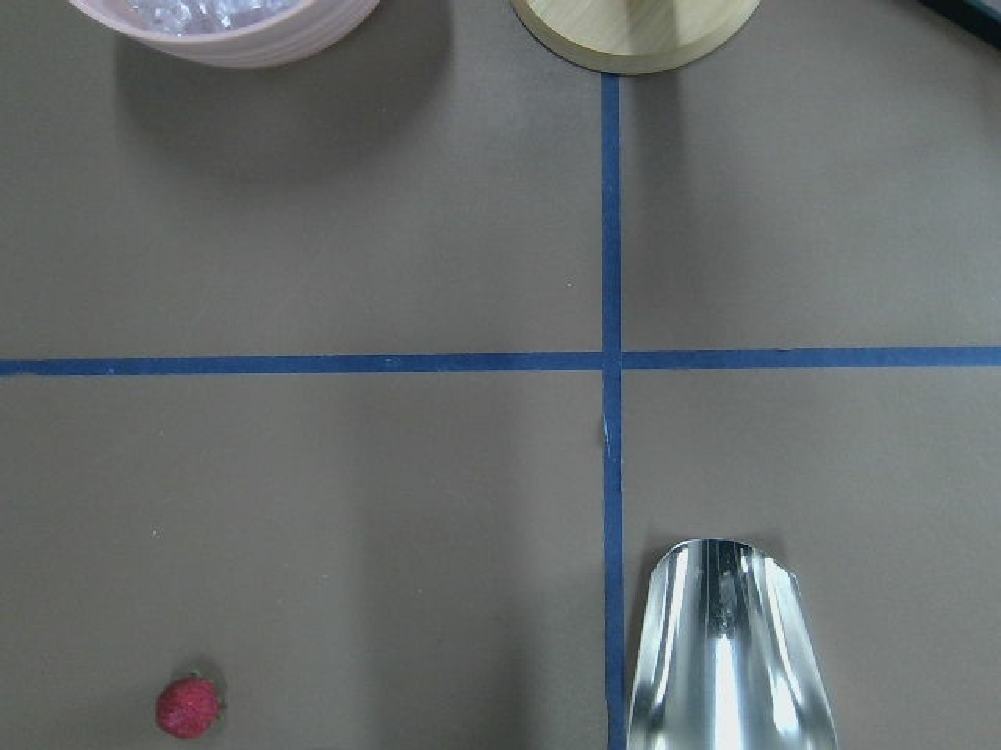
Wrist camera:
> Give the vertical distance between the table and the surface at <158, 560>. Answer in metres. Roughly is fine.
roughly 0.00 m
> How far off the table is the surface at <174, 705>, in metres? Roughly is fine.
roughly 0.03 m
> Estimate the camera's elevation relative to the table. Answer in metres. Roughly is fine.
roughly 0.39 m
